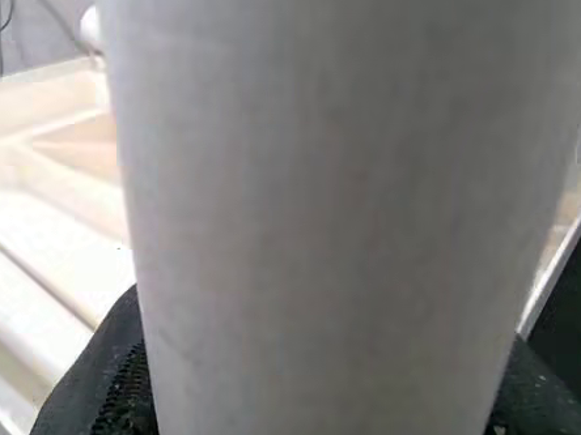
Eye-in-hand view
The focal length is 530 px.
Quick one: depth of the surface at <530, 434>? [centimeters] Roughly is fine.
About 6 cm
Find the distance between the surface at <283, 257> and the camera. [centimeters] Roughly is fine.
About 5 cm
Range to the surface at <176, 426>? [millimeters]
About 57 mm
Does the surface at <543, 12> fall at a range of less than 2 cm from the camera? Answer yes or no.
No
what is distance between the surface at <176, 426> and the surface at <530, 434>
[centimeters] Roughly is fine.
About 4 cm
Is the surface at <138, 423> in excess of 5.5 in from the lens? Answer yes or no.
No
